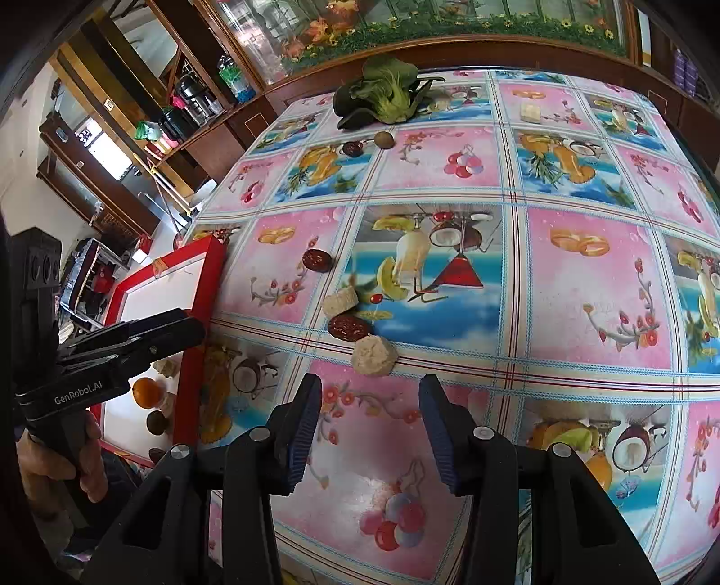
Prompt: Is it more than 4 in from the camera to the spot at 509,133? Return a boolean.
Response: True

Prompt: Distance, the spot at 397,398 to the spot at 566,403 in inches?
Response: 4.2 in

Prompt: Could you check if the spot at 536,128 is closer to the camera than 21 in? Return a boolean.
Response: True

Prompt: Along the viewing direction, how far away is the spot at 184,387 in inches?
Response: 7.9 in

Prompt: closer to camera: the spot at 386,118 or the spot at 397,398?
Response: The spot at 397,398

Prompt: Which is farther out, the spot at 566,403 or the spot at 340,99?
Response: The spot at 340,99

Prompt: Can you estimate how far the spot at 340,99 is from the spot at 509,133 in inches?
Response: 8.3 in

